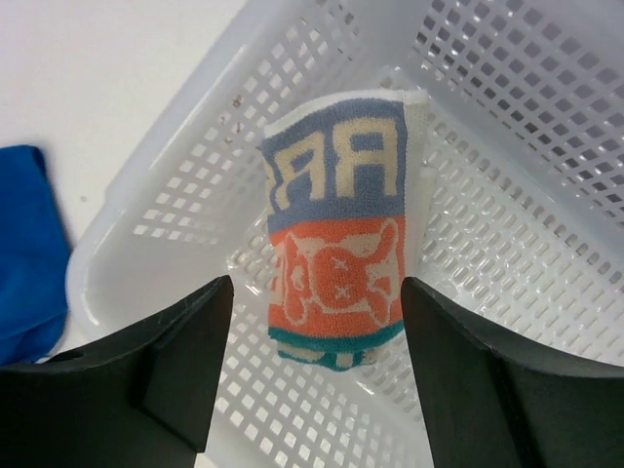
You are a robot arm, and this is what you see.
Looking at the image, is the blue towel at (33, 244) to the left or to the right of the gripper's fingertips?
left
Should the robot move its gripper left or right to line up with the patterned towel at (341, 155)?
right
Which horizontal direction in the frame leads the blue towel at (33, 244) to the basket at (521, 75)?
right
In the camera image, is the blue towel at (33, 244) up or down from the patterned towel at (341, 155)?
down
